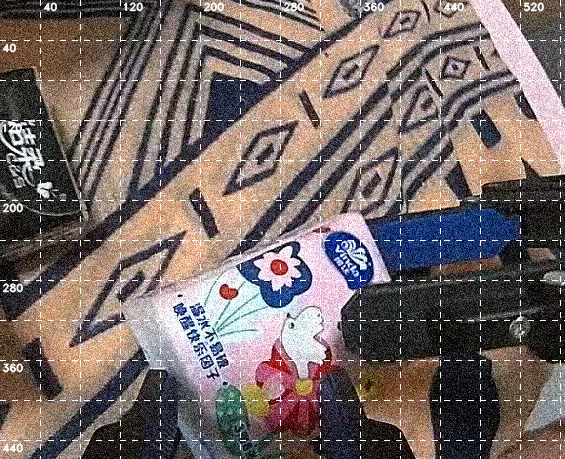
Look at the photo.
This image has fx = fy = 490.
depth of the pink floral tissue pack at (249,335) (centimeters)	12
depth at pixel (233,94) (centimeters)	17
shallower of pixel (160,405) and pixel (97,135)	pixel (160,405)
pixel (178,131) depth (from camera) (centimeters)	16
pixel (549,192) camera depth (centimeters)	16
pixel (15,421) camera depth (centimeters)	10
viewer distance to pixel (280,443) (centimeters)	12
